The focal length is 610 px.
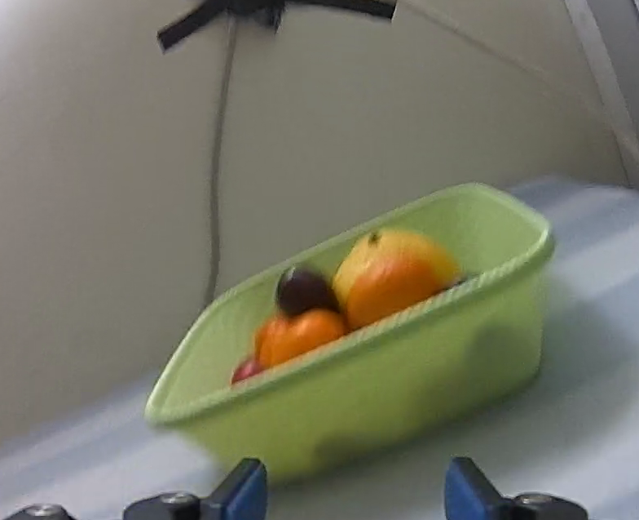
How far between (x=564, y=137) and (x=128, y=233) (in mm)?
394

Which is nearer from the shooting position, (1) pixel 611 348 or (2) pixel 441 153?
(1) pixel 611 348

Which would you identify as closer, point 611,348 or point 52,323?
point 611,348

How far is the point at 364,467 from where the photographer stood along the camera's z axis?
0.219m

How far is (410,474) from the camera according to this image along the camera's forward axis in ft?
0.664

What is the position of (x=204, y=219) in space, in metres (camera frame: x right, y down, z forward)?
(-0.098, -0.036, 0.514)

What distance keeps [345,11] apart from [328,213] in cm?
17.3

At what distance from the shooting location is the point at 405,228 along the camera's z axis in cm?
34.8

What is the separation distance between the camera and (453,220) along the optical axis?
33.8 cm

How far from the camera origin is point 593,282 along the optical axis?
271mm

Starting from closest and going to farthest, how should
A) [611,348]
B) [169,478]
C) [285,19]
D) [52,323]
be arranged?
[611,348], [169,478], [285,19], [52,323]

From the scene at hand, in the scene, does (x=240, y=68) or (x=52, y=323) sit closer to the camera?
(x=240, y=68)

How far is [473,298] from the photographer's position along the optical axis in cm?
18.8

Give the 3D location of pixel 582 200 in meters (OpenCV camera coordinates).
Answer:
(0.184, -0.045, 0.399)

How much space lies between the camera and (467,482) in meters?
0.110

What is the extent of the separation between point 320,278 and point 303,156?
0.881 ft

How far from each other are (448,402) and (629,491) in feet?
0.261

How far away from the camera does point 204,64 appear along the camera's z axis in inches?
19.05

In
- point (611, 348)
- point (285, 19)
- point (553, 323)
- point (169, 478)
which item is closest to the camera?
point (611, 348)

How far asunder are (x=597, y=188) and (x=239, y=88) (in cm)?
29.3

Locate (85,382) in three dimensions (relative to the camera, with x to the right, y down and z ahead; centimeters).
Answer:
(-22.7, 11.2, 54.5)

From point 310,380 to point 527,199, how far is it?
32.6cm

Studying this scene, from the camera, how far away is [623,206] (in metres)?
0.347
